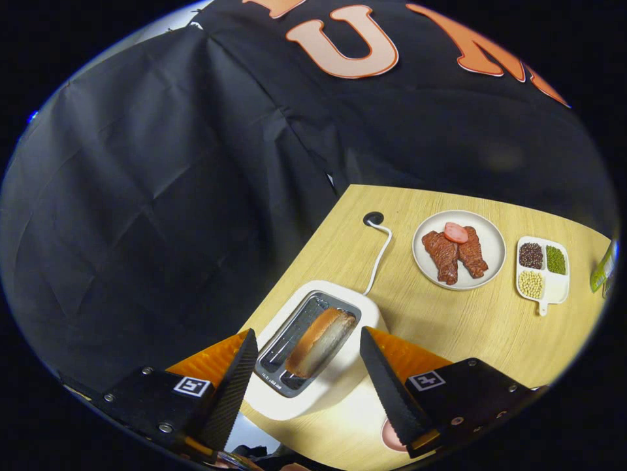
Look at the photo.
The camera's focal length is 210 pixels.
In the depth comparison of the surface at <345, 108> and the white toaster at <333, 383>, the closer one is the white toaster at <333, 383>.
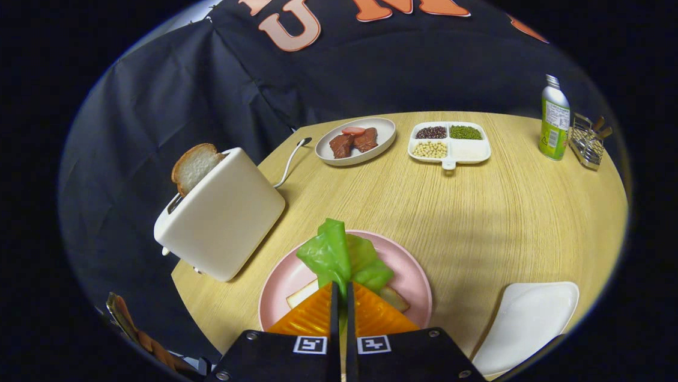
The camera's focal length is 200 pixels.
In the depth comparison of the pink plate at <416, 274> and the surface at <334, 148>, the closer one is the pink plate at <416, 274>.
